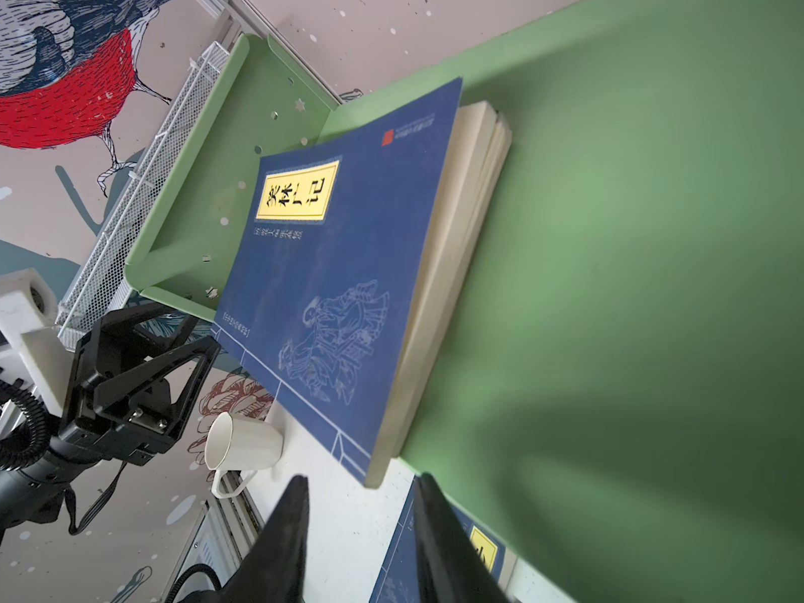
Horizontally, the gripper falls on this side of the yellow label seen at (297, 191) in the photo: right
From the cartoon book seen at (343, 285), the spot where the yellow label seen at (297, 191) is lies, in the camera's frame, 3.1 cm to the left, 5.4 cm up and 5.7 cm forward.
